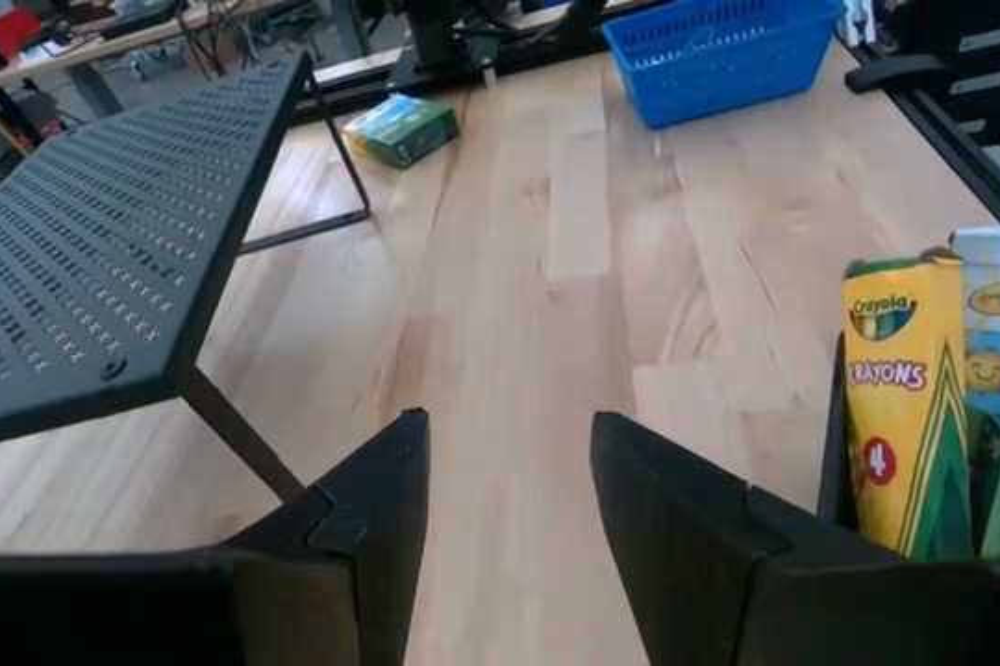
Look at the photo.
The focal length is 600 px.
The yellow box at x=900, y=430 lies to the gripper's right.
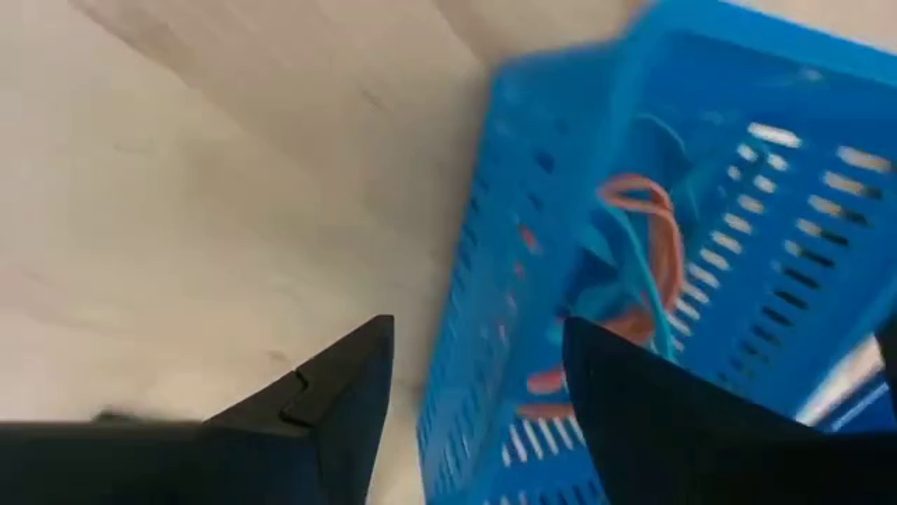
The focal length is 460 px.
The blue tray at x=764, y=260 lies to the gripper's right.
